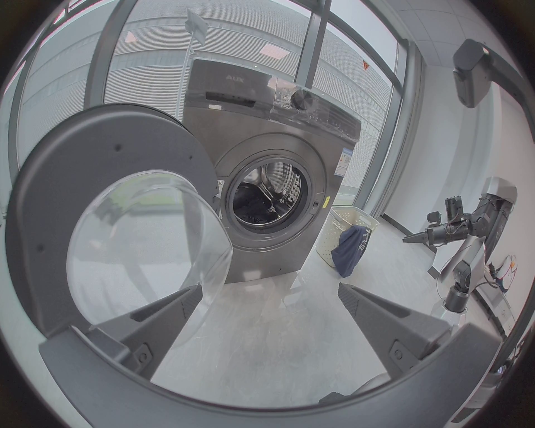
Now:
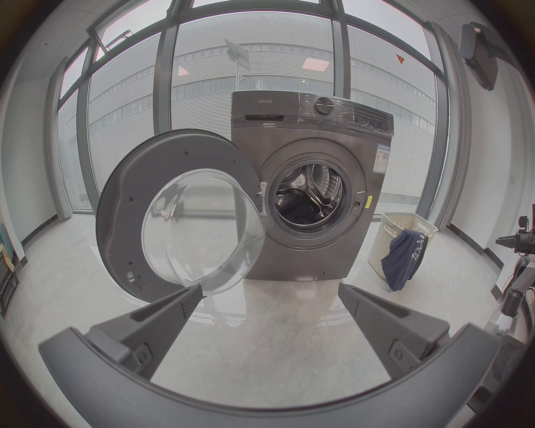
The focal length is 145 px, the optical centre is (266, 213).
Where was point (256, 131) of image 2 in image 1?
[217, 116]
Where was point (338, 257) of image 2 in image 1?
[294, 253]
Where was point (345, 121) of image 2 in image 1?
[319, 120]
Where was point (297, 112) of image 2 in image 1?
[271, 101]
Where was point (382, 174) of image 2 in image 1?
[341, 176]
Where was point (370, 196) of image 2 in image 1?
[328, 197]
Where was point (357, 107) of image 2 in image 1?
[332, 108]
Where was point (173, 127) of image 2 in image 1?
[106, 101]
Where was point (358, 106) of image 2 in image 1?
[333, 107]
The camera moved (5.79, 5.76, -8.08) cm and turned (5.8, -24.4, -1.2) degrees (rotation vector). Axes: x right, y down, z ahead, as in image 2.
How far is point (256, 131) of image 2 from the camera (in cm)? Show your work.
Same point in image 1: (217, 116)
Lens distortion: too large to triangulate
Estimated depth ≈ 42.5 cm
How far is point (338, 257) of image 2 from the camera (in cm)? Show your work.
Same point in image 1: (294, 253)
Lens distortion: too large to triangulate
Estimated depth ≈ 64.6 cm
